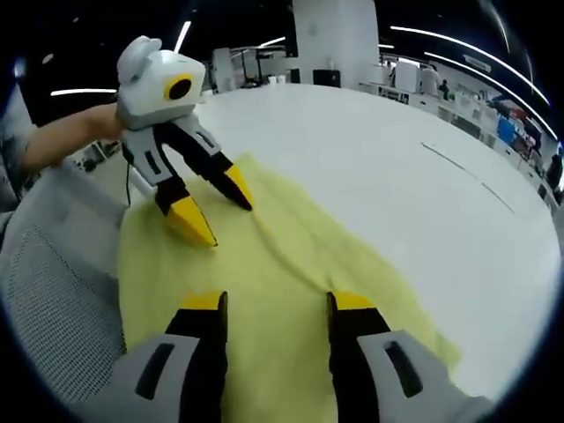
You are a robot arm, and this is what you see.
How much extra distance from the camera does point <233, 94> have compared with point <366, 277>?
95.8 cm
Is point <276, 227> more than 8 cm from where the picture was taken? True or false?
True
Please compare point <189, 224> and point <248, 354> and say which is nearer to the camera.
Point <248, 354>
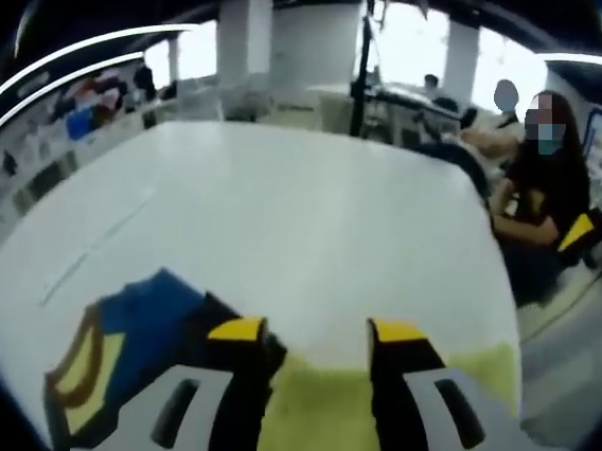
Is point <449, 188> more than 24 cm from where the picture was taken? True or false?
True
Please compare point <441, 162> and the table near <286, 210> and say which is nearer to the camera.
The table near <286, 210>
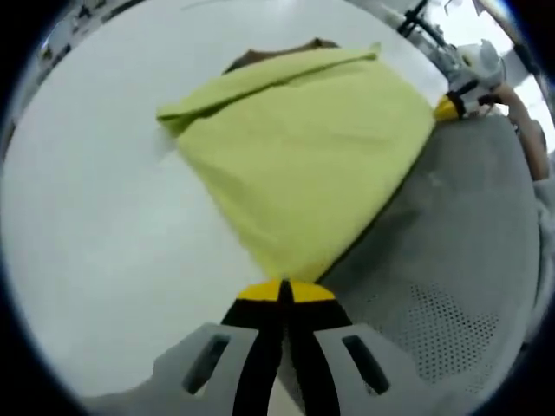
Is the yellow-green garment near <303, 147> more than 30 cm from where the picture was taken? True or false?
False
